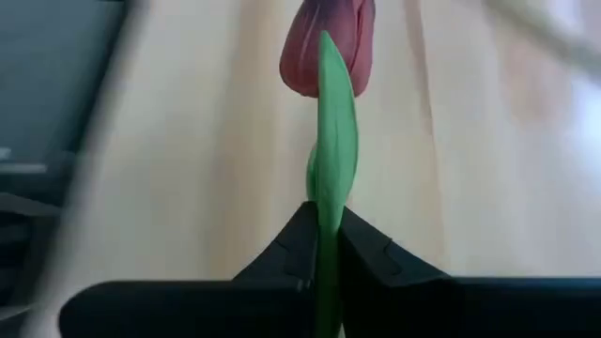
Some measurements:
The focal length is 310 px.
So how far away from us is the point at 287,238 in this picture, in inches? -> roughly 3.0in
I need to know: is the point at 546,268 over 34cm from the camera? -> no
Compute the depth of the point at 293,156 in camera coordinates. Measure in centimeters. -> roughly 17.5cm
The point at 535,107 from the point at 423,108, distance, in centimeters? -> roughly 7.2cm
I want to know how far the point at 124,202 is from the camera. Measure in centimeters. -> roughly 16.3cm
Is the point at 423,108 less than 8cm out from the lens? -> no
